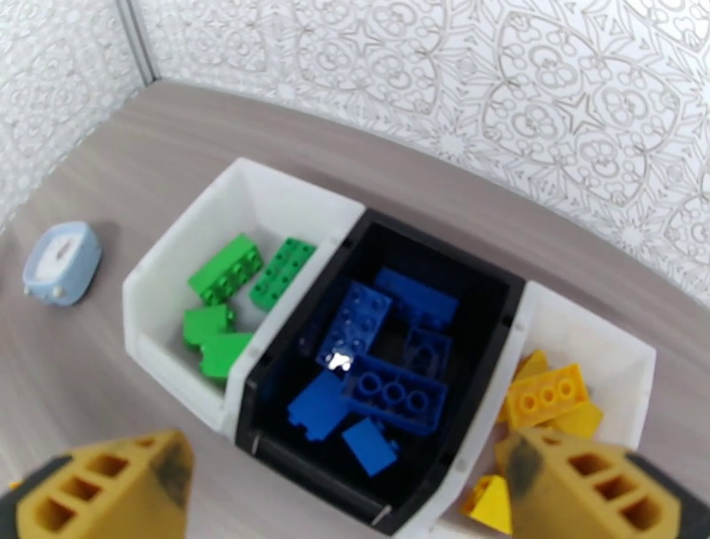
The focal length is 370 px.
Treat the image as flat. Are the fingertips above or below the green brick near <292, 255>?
below
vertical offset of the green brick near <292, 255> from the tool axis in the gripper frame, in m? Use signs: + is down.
0.043
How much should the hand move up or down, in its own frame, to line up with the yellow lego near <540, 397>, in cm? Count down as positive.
8.7
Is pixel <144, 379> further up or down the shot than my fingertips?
up
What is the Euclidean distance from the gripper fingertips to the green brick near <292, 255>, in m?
0.230
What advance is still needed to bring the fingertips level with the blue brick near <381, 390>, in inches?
4.1
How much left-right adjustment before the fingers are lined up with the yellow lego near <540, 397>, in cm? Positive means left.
-12.3
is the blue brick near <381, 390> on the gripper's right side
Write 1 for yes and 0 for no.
1
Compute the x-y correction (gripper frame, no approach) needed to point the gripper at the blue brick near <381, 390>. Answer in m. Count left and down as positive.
[-0.015, 0.080]
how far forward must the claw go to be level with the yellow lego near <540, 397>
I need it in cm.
9.2
